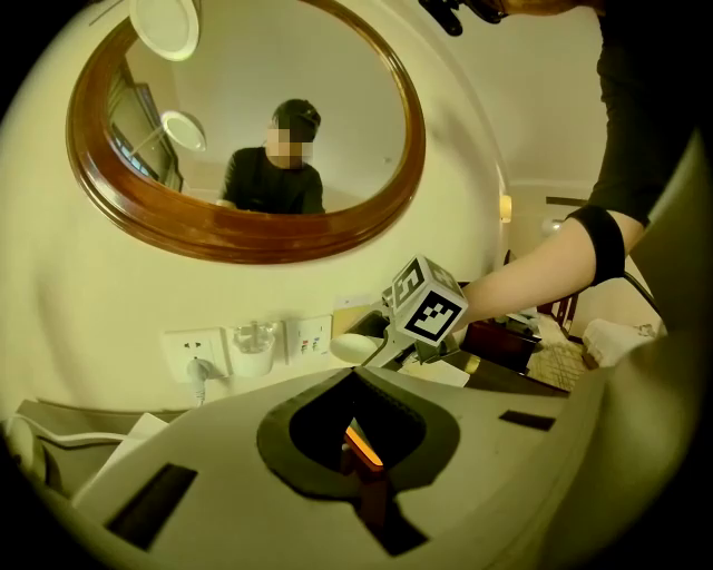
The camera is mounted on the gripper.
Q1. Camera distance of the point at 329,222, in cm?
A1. Roughly 26.5 cm

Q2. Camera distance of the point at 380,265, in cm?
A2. Roughly 38.7 cm

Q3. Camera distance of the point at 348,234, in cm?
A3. Roughly 28.6 cm

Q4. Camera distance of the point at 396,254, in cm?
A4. Roughly 41.4 cm

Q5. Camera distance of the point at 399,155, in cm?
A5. Roughly 36.0 cm

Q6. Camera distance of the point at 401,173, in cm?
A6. Roughly 35.5 cm

